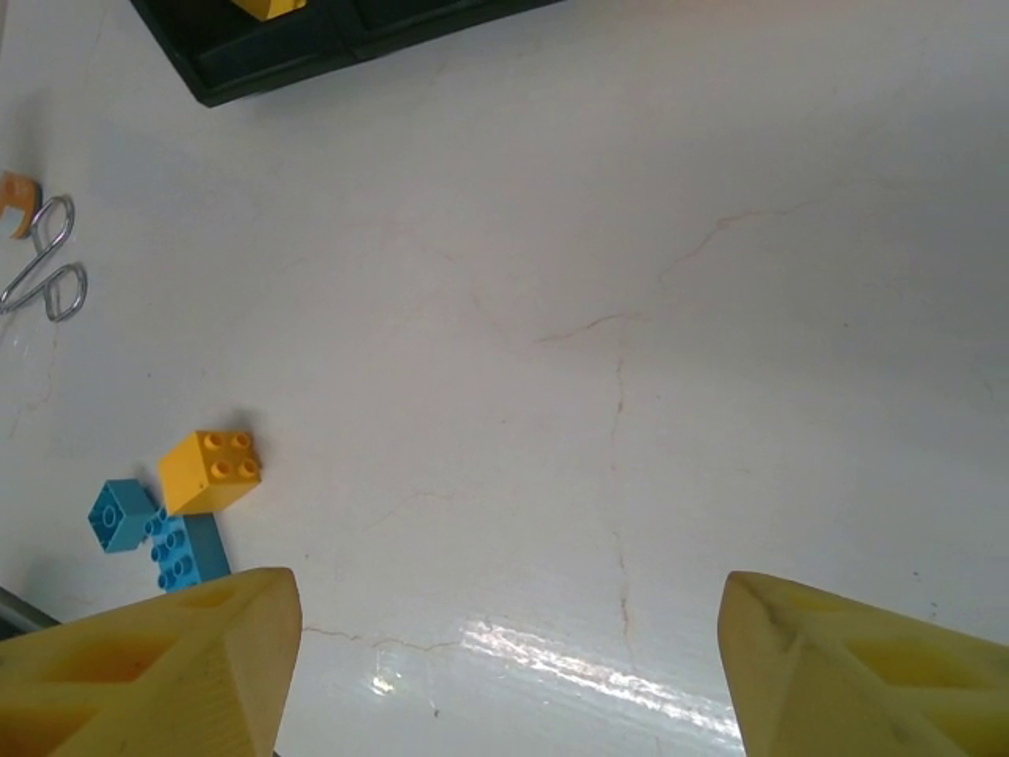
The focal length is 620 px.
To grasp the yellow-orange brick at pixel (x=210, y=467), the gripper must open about 2 inches.
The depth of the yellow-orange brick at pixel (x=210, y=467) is 12 inches.
